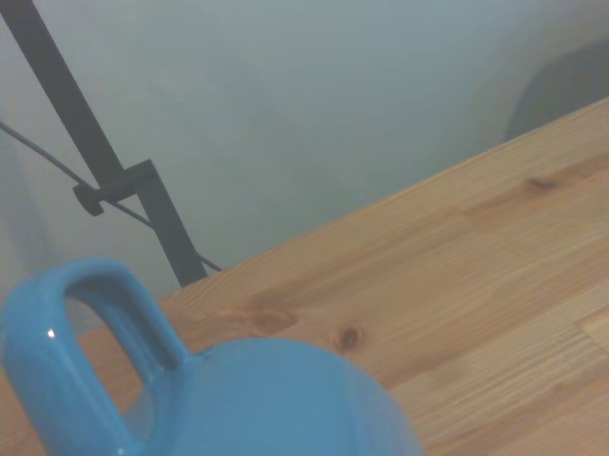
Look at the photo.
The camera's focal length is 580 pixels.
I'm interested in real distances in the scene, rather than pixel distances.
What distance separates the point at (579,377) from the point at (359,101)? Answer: 49.8 centimetres
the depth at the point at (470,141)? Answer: 85.3 centimetres
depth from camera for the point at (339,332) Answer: 38.7 centimetres
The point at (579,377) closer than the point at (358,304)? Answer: yes
